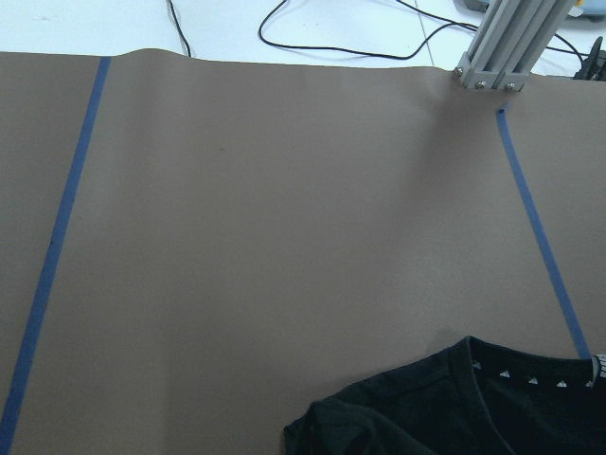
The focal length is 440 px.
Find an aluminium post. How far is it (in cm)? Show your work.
Position in the image: (502, 46)
Opposite edges: (482, 21), (540, 56)
Apparent span = sqrt((540 - 482)**2 + (56 - 21)**2) = 68 px
Physical span ~ 6.8 cm
Distance = focal length * physical span / apparent span = 440 * 6.8 / 68 = 44.0 cm
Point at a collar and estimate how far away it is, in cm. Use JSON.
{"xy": [462, 365], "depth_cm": 30.8}
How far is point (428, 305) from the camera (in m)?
0.341
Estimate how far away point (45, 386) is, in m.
0.288
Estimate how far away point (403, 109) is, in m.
0.443
